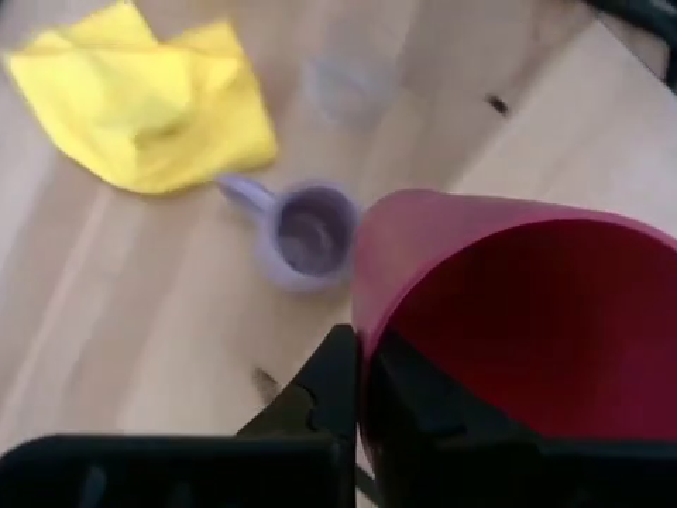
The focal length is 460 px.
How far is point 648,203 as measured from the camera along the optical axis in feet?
1.26

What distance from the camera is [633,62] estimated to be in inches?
15.71

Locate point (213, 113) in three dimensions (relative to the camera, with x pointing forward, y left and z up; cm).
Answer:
(43.4, 12.1, 13.5)

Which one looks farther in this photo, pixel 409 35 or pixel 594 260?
pixel 409 35

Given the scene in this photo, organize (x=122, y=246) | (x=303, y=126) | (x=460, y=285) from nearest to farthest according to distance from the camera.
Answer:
(x=460, y=285) → (x=122, y=246) → (x=303, y=126)

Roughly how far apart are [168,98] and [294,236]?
17.5 cm

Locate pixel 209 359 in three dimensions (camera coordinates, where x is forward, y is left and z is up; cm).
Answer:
(41.9, 12.1, -9.8)

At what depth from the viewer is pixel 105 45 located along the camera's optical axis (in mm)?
417

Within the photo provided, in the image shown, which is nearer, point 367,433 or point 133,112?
point 367,433

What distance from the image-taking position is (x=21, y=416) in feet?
1.22

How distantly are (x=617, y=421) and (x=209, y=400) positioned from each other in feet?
1.18

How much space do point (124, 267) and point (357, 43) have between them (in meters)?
0.34

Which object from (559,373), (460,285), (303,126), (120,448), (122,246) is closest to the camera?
(120,448)

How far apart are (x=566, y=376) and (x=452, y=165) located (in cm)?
39.9

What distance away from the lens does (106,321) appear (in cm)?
40.0

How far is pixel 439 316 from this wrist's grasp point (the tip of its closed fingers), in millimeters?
62

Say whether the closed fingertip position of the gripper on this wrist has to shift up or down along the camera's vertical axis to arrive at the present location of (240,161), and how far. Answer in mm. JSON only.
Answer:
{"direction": "up", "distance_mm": 108}

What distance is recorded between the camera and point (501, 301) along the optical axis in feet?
0.52

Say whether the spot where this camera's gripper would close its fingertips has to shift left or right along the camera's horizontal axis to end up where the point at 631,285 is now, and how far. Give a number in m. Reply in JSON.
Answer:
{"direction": "right", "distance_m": 0.071}

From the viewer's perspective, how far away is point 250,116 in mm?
439

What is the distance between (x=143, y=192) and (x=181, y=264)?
7.4cm

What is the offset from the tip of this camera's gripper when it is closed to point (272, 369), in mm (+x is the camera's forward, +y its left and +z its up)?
(323, 66, -90)

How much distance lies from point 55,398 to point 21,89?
27.9cm

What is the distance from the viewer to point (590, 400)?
0.428 feet

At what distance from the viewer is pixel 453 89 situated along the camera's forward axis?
1.719ft

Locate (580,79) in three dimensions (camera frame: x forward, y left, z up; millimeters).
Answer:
(382, -195, 141)

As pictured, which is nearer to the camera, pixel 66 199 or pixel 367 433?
pixel 367 433
